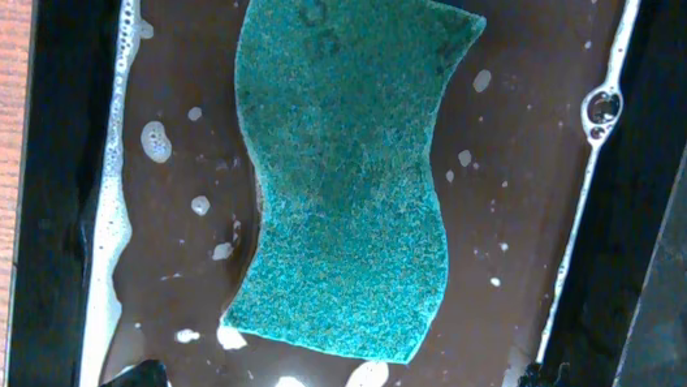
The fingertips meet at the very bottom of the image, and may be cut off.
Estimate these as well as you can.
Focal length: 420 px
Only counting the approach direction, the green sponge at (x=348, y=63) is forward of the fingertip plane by 9 centimeters.
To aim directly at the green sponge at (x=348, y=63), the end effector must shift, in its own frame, up.
